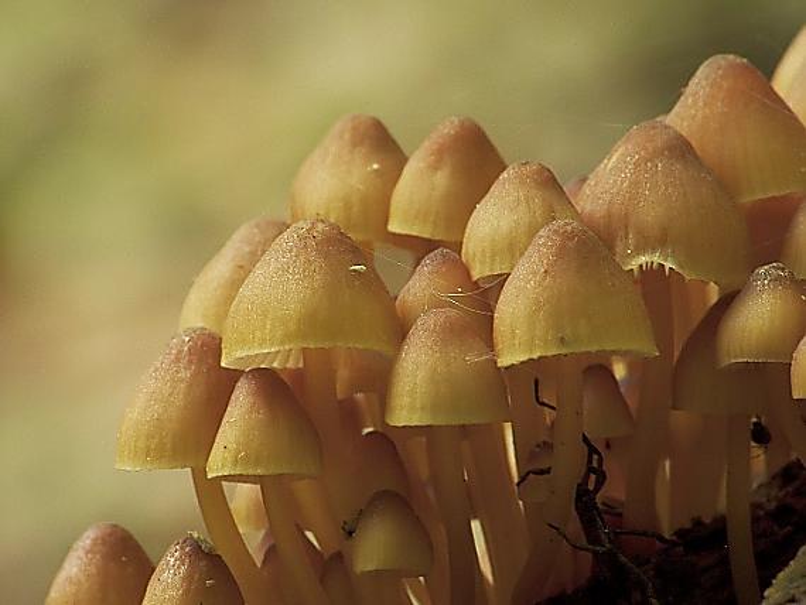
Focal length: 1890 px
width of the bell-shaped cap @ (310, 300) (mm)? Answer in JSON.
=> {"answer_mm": 16}
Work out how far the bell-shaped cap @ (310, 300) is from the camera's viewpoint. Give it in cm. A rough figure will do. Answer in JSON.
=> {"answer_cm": 19}
